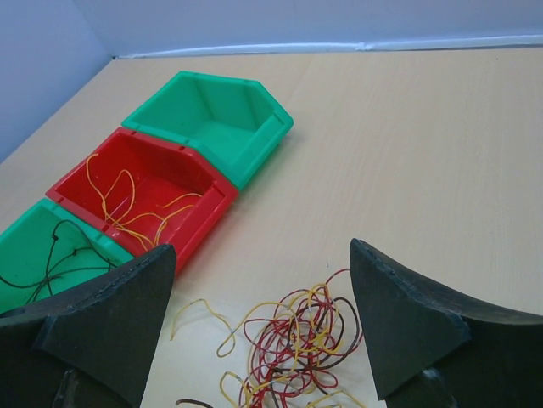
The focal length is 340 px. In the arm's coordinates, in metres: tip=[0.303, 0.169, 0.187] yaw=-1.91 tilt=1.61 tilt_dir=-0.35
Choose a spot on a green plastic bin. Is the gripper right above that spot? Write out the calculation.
Green plastic bin: at (226, 118)
Spot straight below the gripper: (314, 350)
Gap right in the picture ≈ -0.097 m
Gap up in the picture ≈ 0.326 m
Picture right, in the arm's axes = (cos(yaw), sin(yaw)) = (cos(-1.91), sin(-1.91)) = (-0.333, -0.943)
Picture up, in the arm's axes = (-sin(yaw), cos(yaw)) = (0.943, -0.333)
Move = gap right × picture right + gap up × picture up = -0.097 × (-0.333, -0.943) + 0.326 × (0.943, -0.333) = (0.340, -0.017) m
New position = tip + move = (0.303, 0.169) + (0.340, -0.017) = (0.643, 0.152) m
Length of the move = √(0.340² + (-0.017)²) = 0.340 m
Lined up (within 0.02 m)? 0.340 ≥ 0.02, so no
